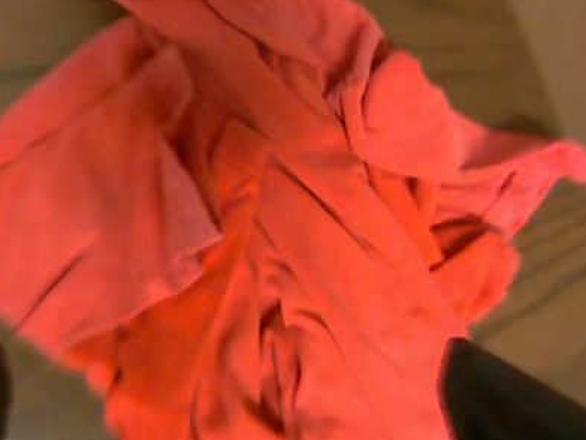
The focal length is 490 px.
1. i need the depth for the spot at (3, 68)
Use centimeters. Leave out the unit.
21.9
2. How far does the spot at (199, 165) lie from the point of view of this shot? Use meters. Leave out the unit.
0.229
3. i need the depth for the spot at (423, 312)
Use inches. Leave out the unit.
10.7
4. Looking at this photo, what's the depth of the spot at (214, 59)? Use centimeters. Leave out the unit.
24.1
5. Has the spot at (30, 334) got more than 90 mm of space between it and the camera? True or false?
True.
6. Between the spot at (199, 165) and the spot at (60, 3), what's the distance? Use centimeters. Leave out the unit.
11.4
